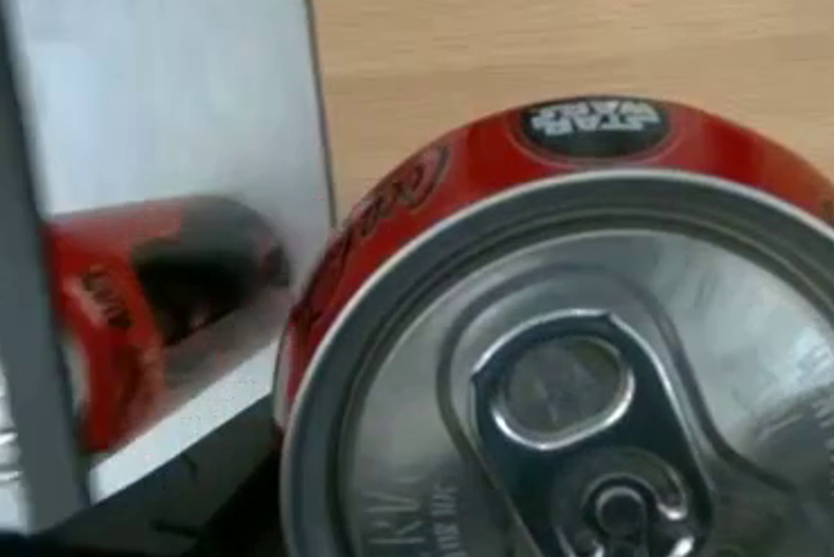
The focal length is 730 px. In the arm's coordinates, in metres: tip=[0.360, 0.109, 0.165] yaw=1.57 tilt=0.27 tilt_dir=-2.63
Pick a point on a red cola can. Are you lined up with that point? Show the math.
Red cola can: at (167, 267)
Going straight down, the gripper lands at: (575, 407)
Offset right in the image ≈ -0.115 m
Offset up in the image ≈ 0.011 m
Image right, in the arm's axes = (cos(yaw), sin(yaw)) = (cos(1.57), sin(1.57)) = (0.001, 1.000)
Image up, in the arm's axes = (-sin(yaw), cos(yaw)) = (-1.000, 0.001)
Move = offset right · image right + offset up · image up = -0.115 · (0.001, 1.000) + 0.011 · (-1.000, 0.001) = (-0.011, -0.115) m
New position = tip + move = (0.360, 0.109) + (-0.011, -0.115) = (0.349, -0.006) m
Distance to move = √((-0.011)² + (-0.115)²) = 0.116 m
Lined up (within 0.02 m)? 0.116 ≥ 0.02, so no
